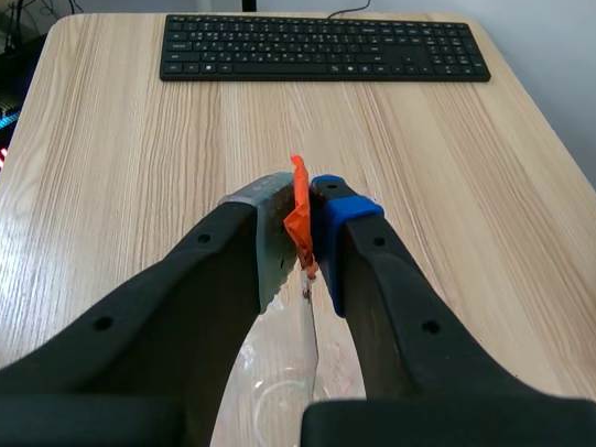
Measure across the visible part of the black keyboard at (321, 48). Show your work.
Actual span ≈ 41.3 cm
Endpoints: (162, 48), (478, 48)
Span in the image = 478 - 162 = 316 px
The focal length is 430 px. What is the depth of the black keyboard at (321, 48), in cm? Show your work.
Depth = focal length × actual span / span in the image = 430 × 41.3 / 316 = 56.2 cm
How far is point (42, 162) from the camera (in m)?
0.407
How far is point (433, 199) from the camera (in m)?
0.439
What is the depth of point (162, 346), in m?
0.068
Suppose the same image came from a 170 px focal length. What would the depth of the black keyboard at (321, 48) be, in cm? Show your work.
Depth = focal length × actual span / span in the image = 170 × 41.3 / 316 = 22.2 cm
